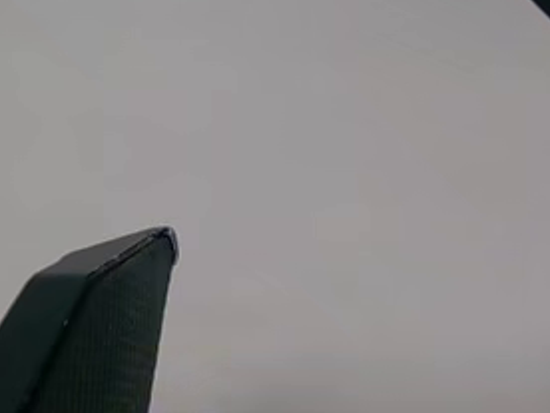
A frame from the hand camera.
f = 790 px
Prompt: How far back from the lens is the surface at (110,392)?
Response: 8.3cm, roughly.

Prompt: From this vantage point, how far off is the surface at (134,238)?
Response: Roughly 9.9cm.

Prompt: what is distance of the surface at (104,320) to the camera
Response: 8.1cm.

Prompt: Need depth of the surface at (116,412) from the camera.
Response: Its depth is about 8.4cm.

